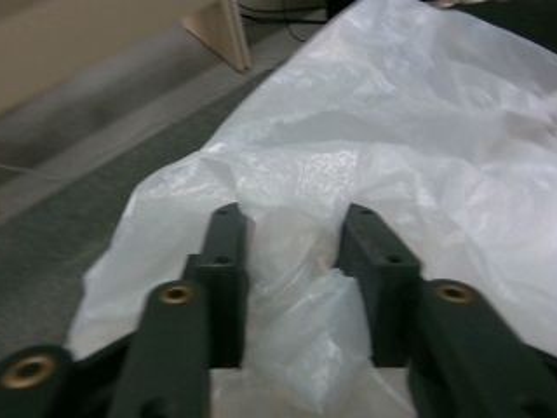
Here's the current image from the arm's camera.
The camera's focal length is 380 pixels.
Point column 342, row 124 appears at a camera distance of 6.0 in.
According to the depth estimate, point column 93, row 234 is 49.2 in from the camera.
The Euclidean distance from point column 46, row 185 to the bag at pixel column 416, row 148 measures 62.6 in.
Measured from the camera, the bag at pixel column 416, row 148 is 5.7 in away.
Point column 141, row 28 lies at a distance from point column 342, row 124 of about 54.9 in.
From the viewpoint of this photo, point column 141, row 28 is 51.4 in away.
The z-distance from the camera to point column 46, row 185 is 55.8 in.
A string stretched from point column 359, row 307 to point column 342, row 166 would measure 2.2 in.
